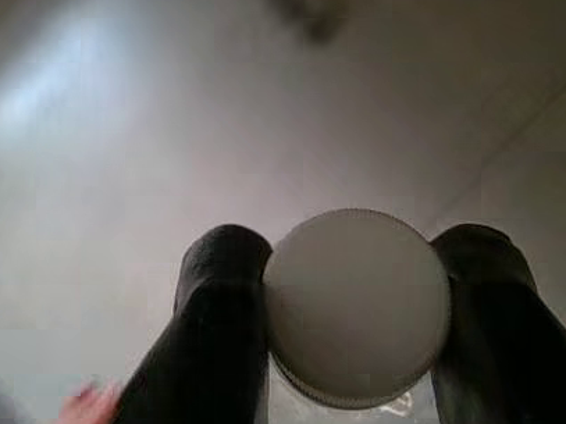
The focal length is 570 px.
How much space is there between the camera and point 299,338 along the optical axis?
0.252 feet

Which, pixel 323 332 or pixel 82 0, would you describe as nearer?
pixel 323 332

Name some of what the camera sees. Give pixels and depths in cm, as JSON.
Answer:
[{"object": "white screw cap", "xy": [358, 323], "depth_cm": 7.7}]

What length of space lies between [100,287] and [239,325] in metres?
0.721

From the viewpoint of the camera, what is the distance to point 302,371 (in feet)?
0.249

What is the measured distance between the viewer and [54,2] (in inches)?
33.84

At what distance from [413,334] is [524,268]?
0.066 ft

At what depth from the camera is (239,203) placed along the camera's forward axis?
27.92 inches

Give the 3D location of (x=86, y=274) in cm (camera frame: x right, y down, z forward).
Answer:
(-25.8, 8.3, 75.8)

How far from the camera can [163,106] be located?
785 mm

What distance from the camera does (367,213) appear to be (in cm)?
8.7

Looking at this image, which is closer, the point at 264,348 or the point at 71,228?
the point at 264,348

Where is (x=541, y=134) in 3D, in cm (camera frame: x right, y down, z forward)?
(29.2, -8.8, 62.8)

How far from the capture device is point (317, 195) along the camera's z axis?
2.249 feet

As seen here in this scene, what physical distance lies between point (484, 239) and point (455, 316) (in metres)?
0.016

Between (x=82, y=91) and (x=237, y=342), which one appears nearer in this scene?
(x=237, y=342)

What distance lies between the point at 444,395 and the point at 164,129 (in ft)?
2.387

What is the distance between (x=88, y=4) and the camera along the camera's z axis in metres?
0.850
